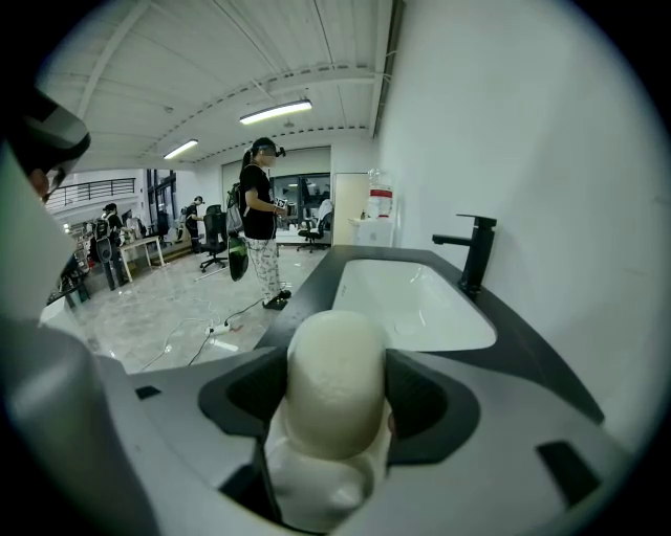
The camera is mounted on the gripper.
Now determine: the sink at (408, 297) or the black tap at (472, 251), which is farther from the camera?
=> The sink.
From the camera, how far is the spot at (289, 257)? No need to be exact.
=> Approximately 3.1 m.
Compare the spot at (274, 308) with the spot at (299, 259): which one is closer to the camera?
=> The spot at (274, 308).
the camera and the spot at (373, 131) more than 4 m apart? Yes or no?
=> No.
i need the depth for the spot at (370, 149)
No need to be exact.
=> Approximately 2.9 m.
Range to the spot at (307, 124)? No need to be exact.
=> Approximately 2.6 m.
i need the depth for the spot at (414, 184)
No need to be exact.
=> Approximately 0.9 m.
